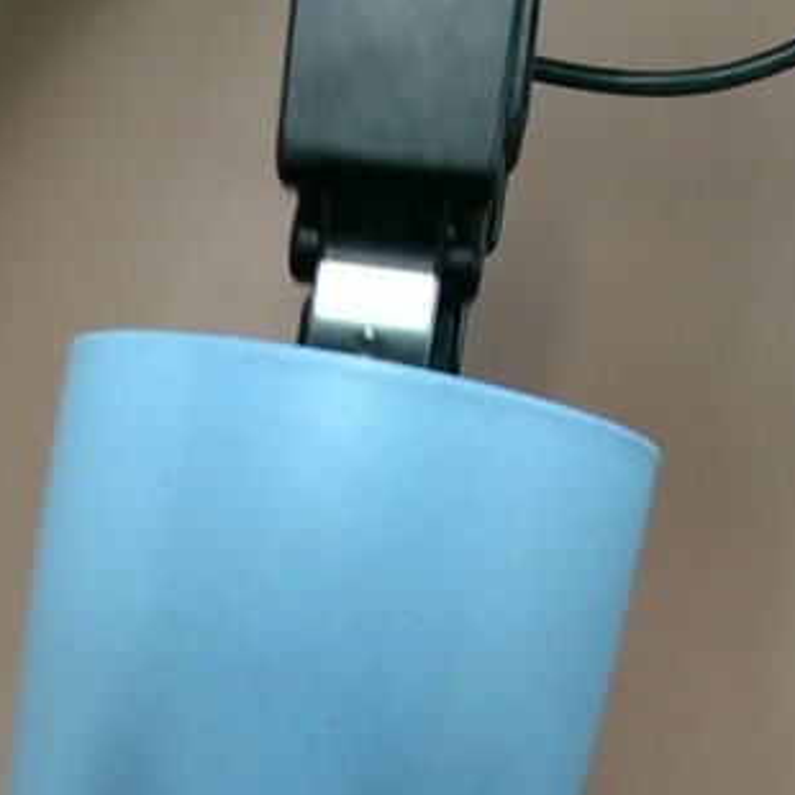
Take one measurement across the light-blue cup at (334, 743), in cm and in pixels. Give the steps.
Physical size ≈ 6.7 cm
Endpoints: (22, 692), (581, 785)
Size in pixels = √((581 - 22)² + (785 - 692)²) = 567 px
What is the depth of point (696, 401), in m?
0.712
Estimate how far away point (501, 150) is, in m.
0.155
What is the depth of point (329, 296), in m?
0.159
